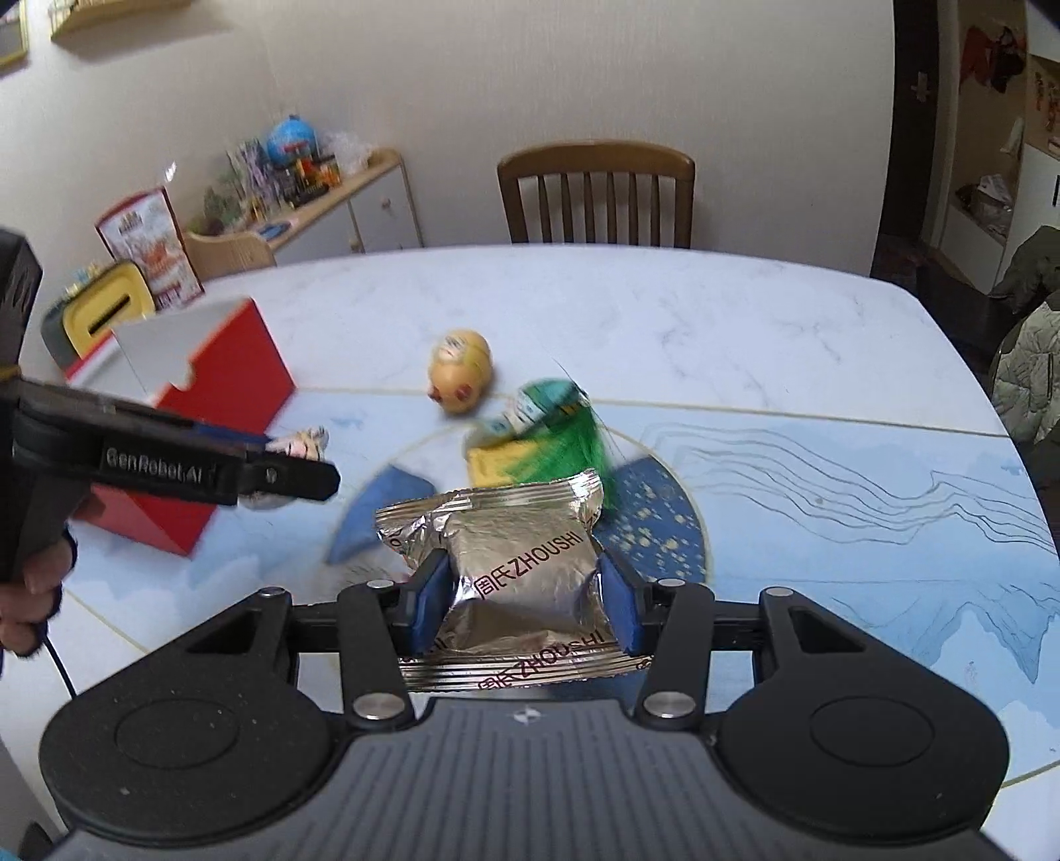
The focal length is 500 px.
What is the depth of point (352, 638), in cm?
7.3
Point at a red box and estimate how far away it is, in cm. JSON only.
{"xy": [204, 363], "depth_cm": 33.1}
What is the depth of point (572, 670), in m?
0.121
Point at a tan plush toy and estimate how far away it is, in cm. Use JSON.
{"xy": [462, 369], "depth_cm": 36.9}
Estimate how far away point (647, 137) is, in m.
0.992
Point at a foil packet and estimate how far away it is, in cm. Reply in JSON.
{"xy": [524, 620], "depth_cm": 12.9}
